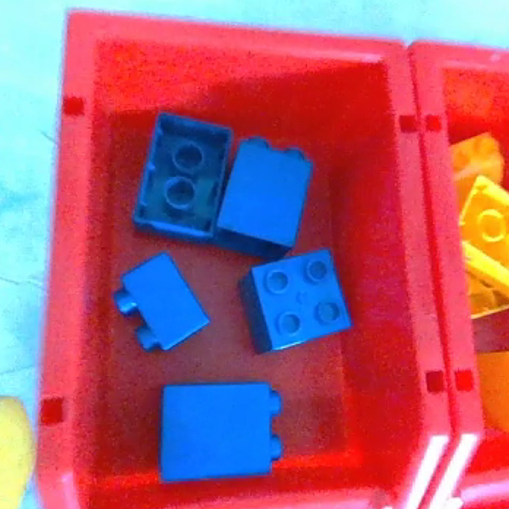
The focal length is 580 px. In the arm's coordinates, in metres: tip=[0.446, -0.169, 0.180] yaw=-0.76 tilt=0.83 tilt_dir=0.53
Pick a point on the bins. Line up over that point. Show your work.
Bins: pixel (82, 297)
Spot straight below the gripper: (215, 418)
Gap right in the picture ≈ -0.045 m
Gap up in the picture ≈ 0.033 m
Picture right, in the arm's axes = (cos(yaw), sin(yaw)) = (cos(-0.76), sin(-0.76)) = (0.725, -0.689)
Picture up, in the arm's axes = (-sin(yaw), cos(yaw)) = (0.689, 0.725)
Move = gap right · picture right + gap up · picture up = -0.045 · (0.725, -0.689) + 0.033 · (0.689, 0.725) = (-0.010, 0.055) m
Goal = tip + move = (0.446, -0.169) + (-0.010, 0.055) = (0.436, -0.114) m
Distance to move = √((-0.010)² + 0.055²) = 0.056 m
Lined up before moving (within 0.02 m)? 0.056 ≥ 0.02, so no
